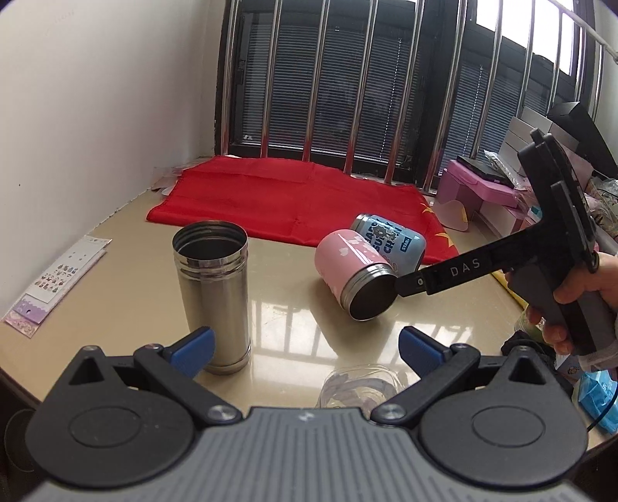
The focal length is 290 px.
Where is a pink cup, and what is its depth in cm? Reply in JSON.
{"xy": [359, 277], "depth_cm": 33.5}
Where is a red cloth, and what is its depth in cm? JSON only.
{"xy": [280, 199], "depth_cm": 60.6}
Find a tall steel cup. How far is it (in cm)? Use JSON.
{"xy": [224, 299], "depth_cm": 22.9}
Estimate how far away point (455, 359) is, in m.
0.081
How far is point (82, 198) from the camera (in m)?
0.433
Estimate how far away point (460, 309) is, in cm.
40.9
